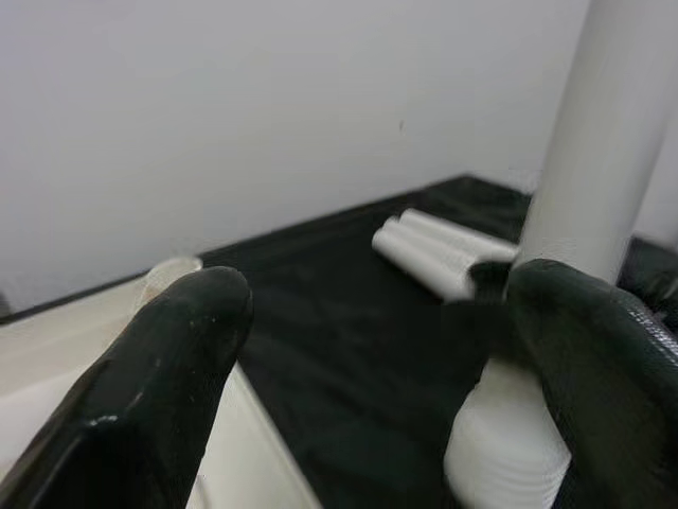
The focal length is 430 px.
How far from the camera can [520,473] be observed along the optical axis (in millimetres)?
218

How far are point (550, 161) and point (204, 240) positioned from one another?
1.373ft

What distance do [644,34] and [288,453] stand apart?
0.31 m

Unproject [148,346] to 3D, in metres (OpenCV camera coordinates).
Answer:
(-0.028, 0.014, 0.063)

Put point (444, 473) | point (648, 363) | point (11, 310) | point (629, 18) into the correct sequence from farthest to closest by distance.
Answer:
point (11, 310) > point (444, 473) > point (629, 18) > point (648, 363)

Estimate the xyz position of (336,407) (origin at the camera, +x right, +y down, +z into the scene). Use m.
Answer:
(-0.005, 0.123, 0.345)

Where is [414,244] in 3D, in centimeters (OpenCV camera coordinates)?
(8.3, -1.1, 49.7)

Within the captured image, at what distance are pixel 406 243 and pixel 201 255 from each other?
0.25m

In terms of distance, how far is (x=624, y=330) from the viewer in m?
0.07

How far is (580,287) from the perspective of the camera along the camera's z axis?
0.08 meters

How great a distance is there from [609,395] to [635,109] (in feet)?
0.46

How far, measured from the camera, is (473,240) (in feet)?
1.59

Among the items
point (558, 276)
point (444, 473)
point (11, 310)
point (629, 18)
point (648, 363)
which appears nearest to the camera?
point (648, 363)

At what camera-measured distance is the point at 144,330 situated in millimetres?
67

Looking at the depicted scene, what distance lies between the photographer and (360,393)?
35.5cm

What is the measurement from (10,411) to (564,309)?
16.47 inches

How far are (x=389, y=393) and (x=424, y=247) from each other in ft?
0.62

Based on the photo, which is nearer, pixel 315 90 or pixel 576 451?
pixel 576 451

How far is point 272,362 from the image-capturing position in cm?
39.9

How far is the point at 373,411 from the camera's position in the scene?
33.8 cm

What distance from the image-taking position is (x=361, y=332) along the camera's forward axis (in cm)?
43.0

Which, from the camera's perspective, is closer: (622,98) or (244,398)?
(622,98)

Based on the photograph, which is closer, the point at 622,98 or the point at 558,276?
the point at 558,276
